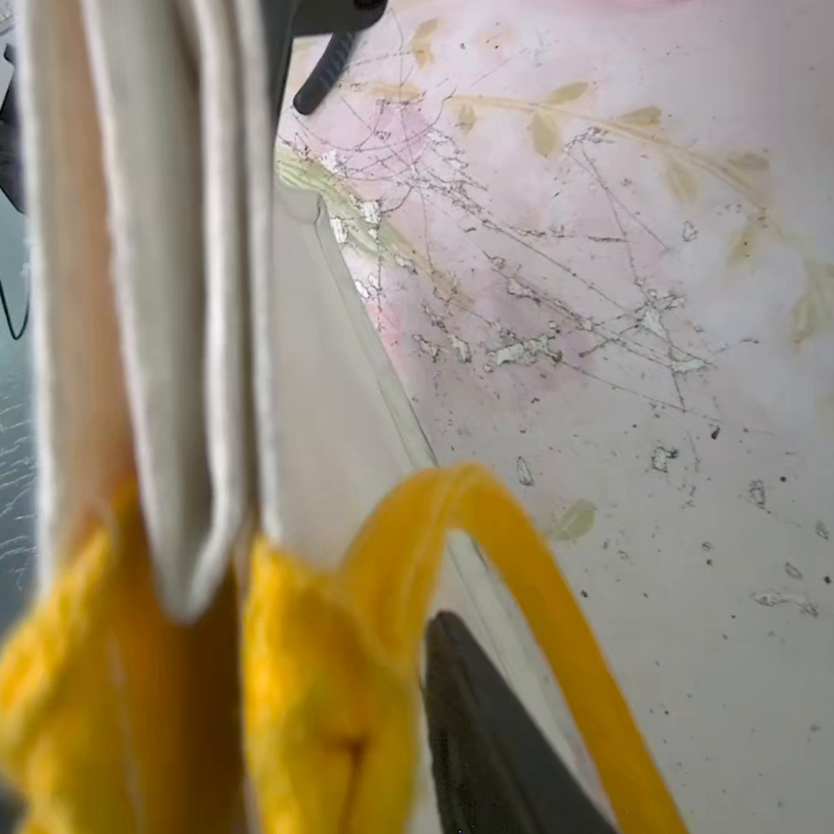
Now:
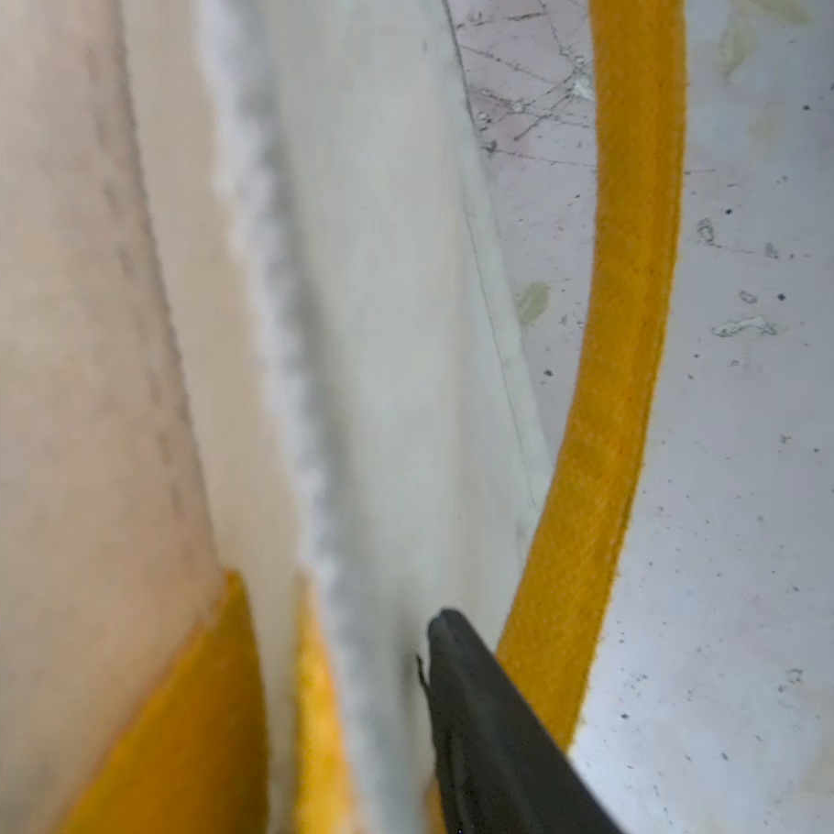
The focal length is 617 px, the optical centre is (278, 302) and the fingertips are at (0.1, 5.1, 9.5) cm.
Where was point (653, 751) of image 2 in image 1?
out of view
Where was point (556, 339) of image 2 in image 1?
[596, 563]
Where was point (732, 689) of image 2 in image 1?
out of view
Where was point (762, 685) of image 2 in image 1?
out of view
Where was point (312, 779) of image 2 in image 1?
out of view
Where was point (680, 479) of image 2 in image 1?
[702, 739]
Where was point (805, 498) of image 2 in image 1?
[829, 796]
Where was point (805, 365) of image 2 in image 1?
out of view
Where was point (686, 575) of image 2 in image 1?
out of view
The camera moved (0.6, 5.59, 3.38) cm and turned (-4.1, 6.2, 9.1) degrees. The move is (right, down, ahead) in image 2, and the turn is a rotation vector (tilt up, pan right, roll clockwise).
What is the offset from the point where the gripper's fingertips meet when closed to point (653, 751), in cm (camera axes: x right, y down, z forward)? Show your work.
Match in image 1: out of view, so can't triangulate
Estimated depth ≈ 24.3 cm
Right of the camera ≈ 14.8 cm
Down from the camera ≈ 16.5 cm
From the fingertips = (right, down, depth) - fingertips = (14.8, 16.5, 24.3) - (0.1, 5.1, 9.5) = (14.7, 11.4, 14.8) cm
Would the fingertips close on that exact spot? no
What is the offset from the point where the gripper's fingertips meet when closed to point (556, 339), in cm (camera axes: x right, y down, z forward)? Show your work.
Match in image 1: (596, 563)
Lens distortion: small, but non-square pixels can throw off triangulation
Estimated depth ≈ 28.4 cm
Right of the camera = (x - centre x) * depth / focal length = (556 - 278) * 28.4 / 617 = 12.8 cm
Down from the camera = (y - centre y) * depth / focal length = (339 - 302) * 28.4 / 617 = 1.7 cm
From the fingertips = (right, down, depth) - fingertips = (12.8, 1.7, 28.4) - (0.1, 5.1, 9.5) = (12.7, -3.4, 18.9) cm
Would the fingertips close on that exact spot? no
